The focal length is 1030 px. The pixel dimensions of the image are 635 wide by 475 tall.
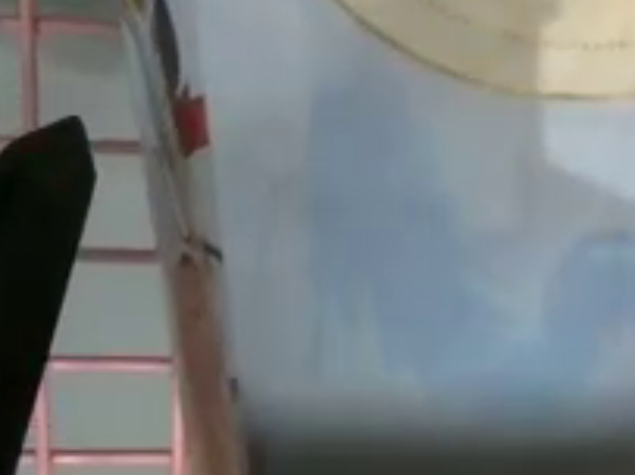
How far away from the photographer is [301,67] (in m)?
0.083

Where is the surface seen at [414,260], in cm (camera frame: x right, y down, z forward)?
(0.8, 0.2, 8.7)

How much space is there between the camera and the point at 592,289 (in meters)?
0.087

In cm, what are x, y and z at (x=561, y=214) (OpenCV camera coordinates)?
(2.1, -0.2, 8.5)

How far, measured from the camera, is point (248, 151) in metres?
0.087

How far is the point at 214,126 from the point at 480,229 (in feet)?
0.079

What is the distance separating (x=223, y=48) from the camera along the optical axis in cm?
8.4

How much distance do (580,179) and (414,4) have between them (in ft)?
0.066

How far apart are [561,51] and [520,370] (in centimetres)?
2.8

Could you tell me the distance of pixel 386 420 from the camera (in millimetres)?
92

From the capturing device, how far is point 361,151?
85mm

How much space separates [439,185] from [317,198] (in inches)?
0.41

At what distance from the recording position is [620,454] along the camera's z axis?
0.091 metres

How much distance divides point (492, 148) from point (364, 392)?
25 millimetres

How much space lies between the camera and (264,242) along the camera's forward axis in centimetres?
8.9

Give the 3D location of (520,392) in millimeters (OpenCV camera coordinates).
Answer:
(18, 14, 89)

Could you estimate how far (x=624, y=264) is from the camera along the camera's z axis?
0.086 meters
